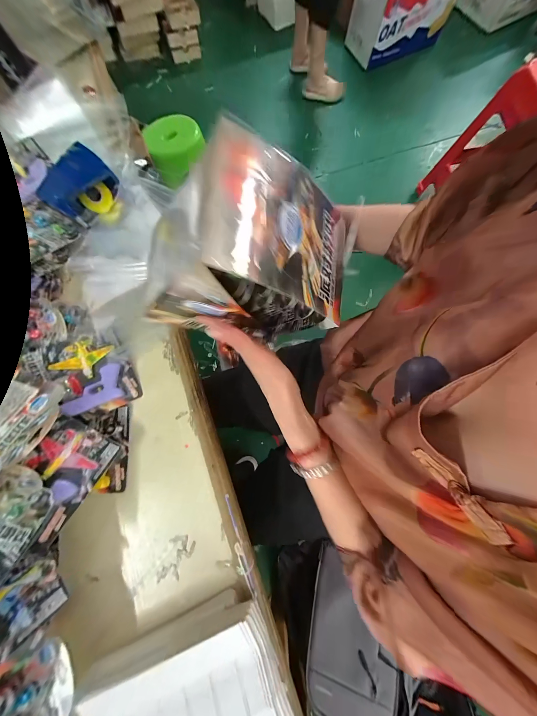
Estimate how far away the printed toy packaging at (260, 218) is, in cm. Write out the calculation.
Endpoints: (222, 113), (339, 323)
Real size: about 25.5 cm
Apparent size = sqrt((339 - 222)^2 + (323 - 113)^2) = 240 px
Focal length: about 230 px
Depth = focal length * real size / apparent size = 230 * 25.5 / 240 = 24.4 cm
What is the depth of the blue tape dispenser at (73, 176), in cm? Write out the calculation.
Endpoints: (101, 159), (51, 208)
Real size: about 14.0 cm
Apparent size = sqrt((101 - 51)^2 + (208 - 159)^2) = 70 px
Depth = focal length * real size / apparent size = 230 * 14.0 / 70 = 46.0 cm
